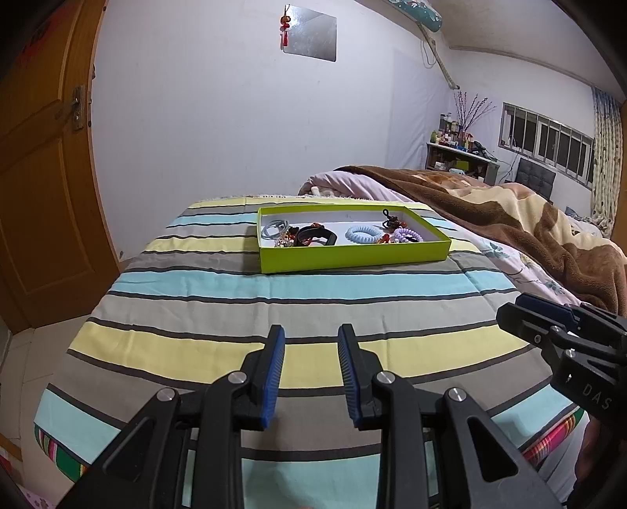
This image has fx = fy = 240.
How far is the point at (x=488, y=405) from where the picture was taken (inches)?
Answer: 5.4 inches
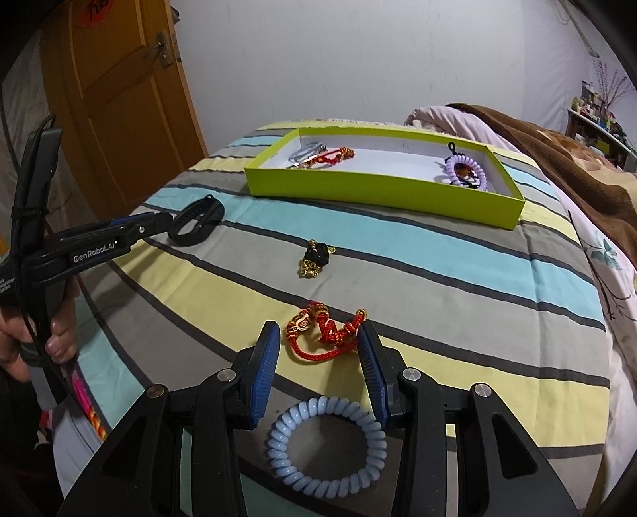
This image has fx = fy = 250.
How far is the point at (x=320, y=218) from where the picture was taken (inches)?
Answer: 8.5 inches
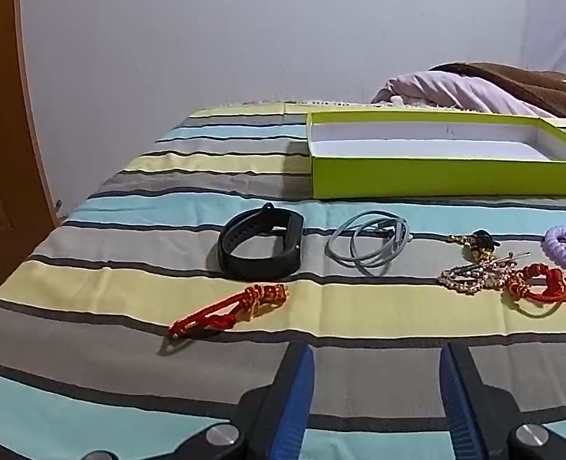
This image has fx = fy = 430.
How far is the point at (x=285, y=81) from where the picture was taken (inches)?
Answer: 57.1 inches
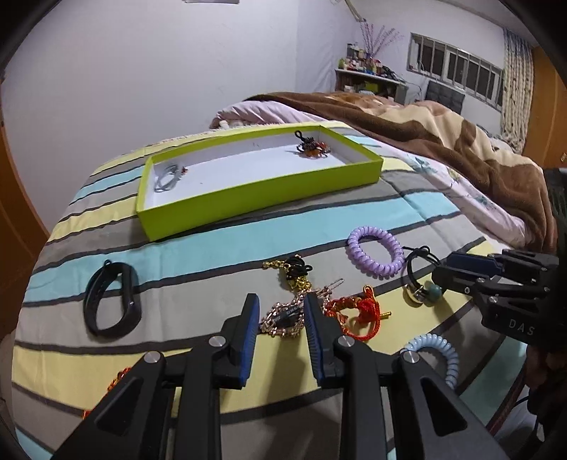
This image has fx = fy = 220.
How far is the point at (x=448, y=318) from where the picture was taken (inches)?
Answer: 5.1 inches
